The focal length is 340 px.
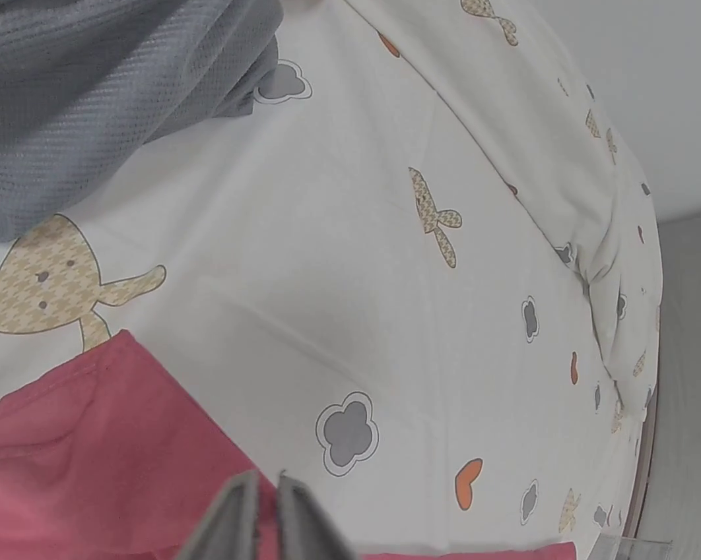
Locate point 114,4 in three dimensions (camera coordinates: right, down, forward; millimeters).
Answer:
(-63, -85, 69)

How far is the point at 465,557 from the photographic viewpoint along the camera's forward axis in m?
0.228

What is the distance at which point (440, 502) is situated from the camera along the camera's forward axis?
0.760 ft

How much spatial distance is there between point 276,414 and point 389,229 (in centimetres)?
14.2

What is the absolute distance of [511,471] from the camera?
302 mm

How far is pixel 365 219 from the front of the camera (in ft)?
0.741

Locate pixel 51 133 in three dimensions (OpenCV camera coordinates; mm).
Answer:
(-104, -57, 88)

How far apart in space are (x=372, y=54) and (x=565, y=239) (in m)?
0.334

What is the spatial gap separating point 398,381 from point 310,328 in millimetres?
75

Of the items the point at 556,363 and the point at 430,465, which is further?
the point at 556,363

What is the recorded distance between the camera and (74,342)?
10.9 cm

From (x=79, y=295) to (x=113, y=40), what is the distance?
10.2cm

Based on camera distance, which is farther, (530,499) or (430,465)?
(530,499)

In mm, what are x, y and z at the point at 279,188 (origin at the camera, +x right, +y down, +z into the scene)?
(-39, -52, 188)

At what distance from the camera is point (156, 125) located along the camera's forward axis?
11.1 centimetres

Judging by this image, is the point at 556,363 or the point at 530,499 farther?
the point at 556,363

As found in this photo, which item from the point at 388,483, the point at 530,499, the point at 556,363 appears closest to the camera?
the point at 388,483

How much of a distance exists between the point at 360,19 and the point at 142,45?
286 millimetres

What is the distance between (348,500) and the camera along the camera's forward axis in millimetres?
184

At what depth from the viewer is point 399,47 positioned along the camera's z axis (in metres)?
0.322

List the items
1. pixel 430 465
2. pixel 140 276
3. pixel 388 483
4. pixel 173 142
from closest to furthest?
pixel 140 276 < pixel 173 142 < pixel 388 483 < pixel 430 465

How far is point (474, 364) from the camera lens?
281 millimetres

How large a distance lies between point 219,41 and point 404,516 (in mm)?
285
